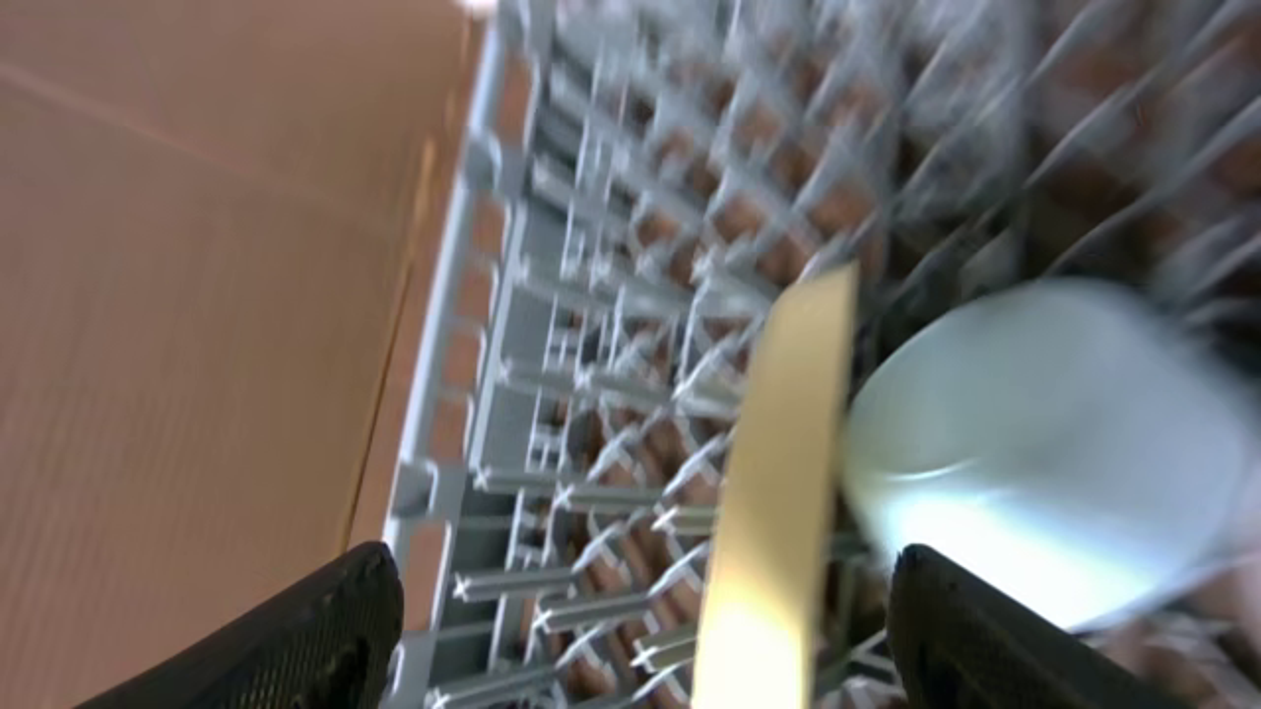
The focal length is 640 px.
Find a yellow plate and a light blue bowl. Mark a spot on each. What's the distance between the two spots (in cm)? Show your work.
Yellow plate: pixel (777, 491), depth ≈ 14.9 cm
Light blue bowl: pixel (1043, 453), depth ≈ 16.7 cm
Difference in the image plane ≈ 7.5 cm
Depth difference = 16.7 − 14.9 = 1.8 cm
Straight-line distance = √(difference in the image plane² + depth difference²) = √(7.5² + 1.8²) = 7.7 cm
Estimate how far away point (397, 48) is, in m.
0.535
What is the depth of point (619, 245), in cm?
40.2
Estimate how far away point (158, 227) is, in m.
0.407
